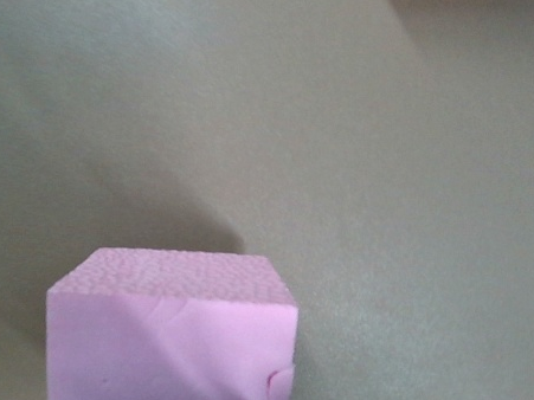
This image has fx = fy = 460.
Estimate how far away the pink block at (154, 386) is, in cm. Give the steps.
Actual span ≈ 5.9 cm
Endpoints: (49, 383), (289, 392)
Span in the image = √((289 − 49)² + (392 − 383)²) = 240 px
Depth = focal length × actual span ÷ span in the image = 460 × 5.9 ÷ 240 = 11.3 cm
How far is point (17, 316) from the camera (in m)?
0.19
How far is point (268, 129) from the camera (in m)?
0.18
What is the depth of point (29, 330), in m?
0.19
